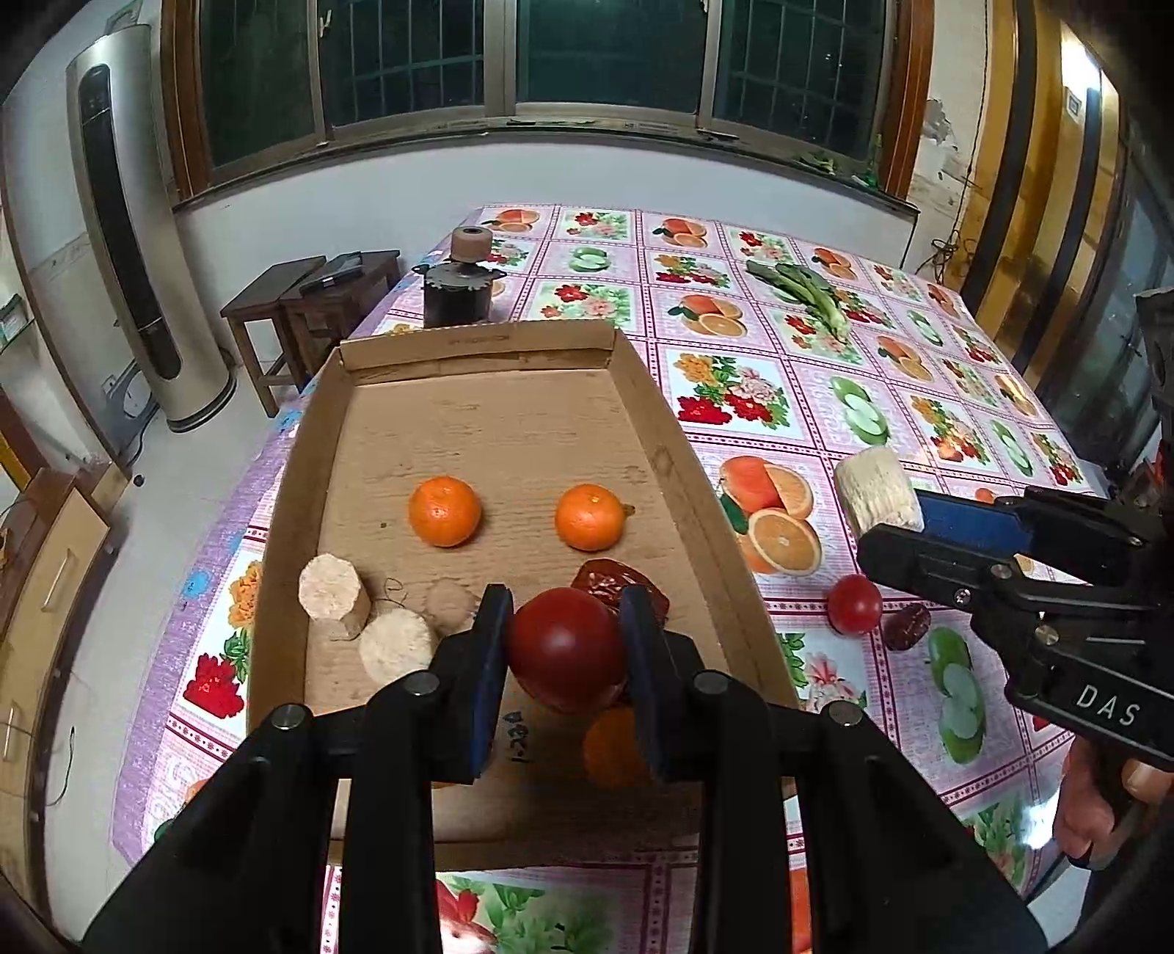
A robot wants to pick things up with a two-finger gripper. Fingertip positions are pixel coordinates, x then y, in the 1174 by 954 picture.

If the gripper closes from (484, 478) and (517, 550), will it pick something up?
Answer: No

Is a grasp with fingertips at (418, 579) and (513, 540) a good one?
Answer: No

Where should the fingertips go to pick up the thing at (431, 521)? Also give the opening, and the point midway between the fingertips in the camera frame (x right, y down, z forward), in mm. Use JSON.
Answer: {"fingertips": [[403, 544], [492, 506]], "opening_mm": 50, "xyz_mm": [-58, 22, 221]}

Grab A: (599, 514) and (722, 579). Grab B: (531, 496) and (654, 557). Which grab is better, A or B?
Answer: B

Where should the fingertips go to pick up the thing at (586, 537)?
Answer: [[533, 520], [642, 539]]

